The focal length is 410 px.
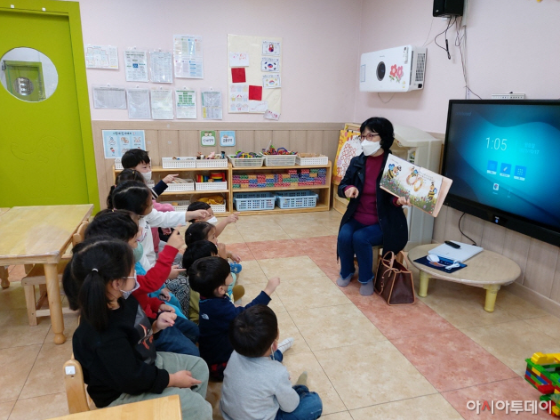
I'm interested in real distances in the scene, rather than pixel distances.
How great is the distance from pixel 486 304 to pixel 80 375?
2518 mm

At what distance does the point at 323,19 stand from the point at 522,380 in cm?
436

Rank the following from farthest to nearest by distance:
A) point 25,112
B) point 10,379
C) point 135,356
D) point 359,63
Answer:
point 359,63 → point 25,112 → point 10,379 → point 135,356

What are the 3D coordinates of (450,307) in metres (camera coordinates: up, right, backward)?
(-0.67, 1.17, -2.81)

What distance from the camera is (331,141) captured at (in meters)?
5.36

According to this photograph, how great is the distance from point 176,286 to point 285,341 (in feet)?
2.27

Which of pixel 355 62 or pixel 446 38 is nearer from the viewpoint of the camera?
pixel 446 38

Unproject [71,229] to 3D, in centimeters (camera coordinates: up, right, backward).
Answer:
(-12, -131, -258)

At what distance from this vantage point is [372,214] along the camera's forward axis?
3110mm

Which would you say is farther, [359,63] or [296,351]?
[359,63]

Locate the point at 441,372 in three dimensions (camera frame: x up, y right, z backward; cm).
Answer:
(-85, 84, -212)

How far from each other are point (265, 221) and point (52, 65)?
2.82m

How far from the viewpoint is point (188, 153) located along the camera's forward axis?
4.90 m

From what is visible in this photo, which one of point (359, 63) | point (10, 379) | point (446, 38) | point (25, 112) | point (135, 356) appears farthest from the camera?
point (359, 63)

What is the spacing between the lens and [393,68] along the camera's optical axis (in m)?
4.06

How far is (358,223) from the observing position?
314cm

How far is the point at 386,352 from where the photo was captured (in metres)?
2.29

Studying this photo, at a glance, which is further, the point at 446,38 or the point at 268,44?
the point at 268,44

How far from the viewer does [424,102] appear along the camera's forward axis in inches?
154

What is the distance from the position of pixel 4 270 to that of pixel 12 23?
2742mm

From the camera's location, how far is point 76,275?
1.28 metres

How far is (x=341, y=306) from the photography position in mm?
2811

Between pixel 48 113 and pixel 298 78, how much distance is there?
9.38 feet
